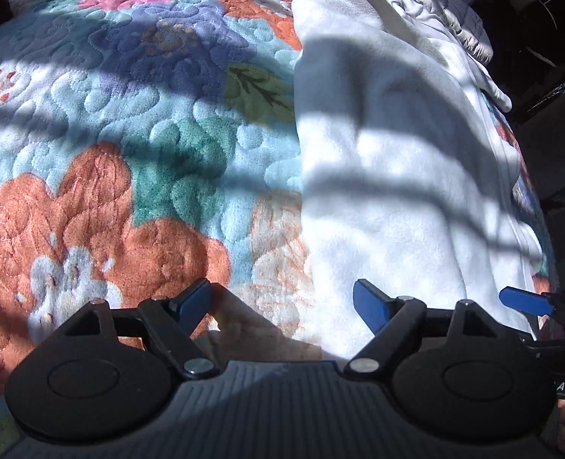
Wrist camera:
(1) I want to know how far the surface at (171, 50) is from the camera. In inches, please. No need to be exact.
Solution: around 7 in
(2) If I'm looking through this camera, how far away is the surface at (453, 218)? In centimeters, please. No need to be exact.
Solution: around 18 cm
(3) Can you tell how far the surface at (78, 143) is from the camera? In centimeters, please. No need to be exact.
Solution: around 14 cm
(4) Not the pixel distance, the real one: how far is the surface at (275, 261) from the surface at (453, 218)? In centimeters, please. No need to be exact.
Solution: around 14 cm
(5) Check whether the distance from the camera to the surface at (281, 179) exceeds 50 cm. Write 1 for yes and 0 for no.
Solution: 0
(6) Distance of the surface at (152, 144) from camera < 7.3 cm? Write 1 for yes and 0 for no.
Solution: 0
